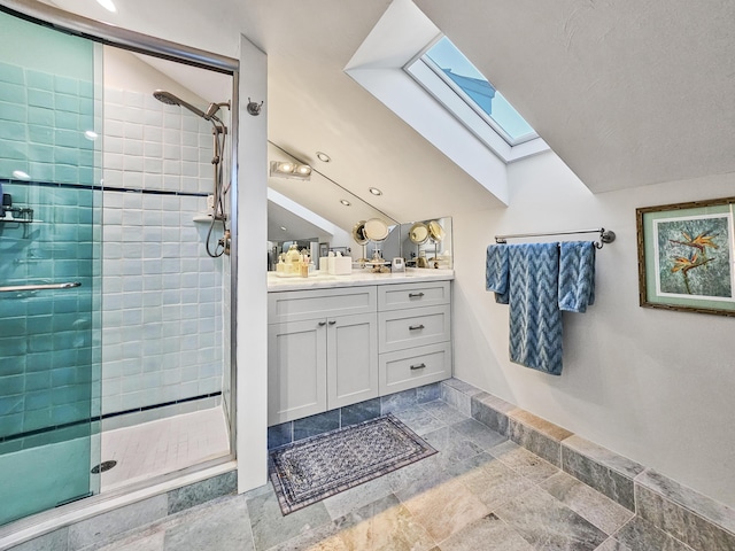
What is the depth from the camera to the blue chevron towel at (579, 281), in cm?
159.5
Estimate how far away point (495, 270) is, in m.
1.993
